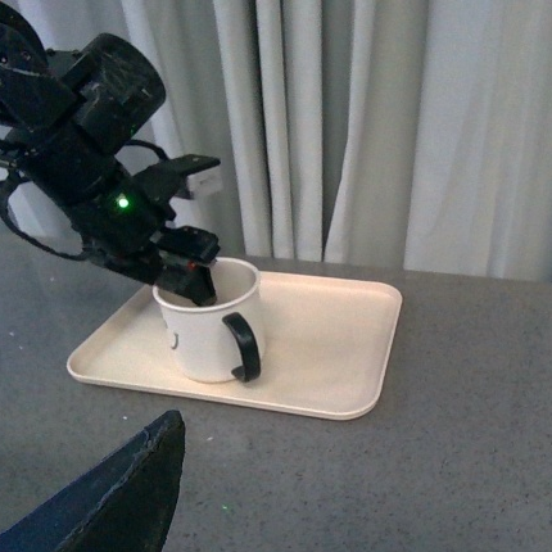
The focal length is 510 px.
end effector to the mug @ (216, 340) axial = 11.6 in
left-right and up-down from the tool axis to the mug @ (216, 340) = 5.1 in left and 6.8 in down
